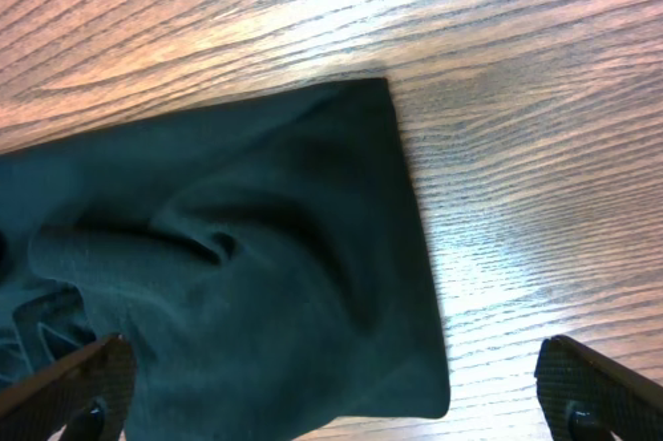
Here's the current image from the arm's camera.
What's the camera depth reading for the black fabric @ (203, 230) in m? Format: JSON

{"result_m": 0.211}

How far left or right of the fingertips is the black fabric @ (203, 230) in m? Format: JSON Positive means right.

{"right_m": -0.065}

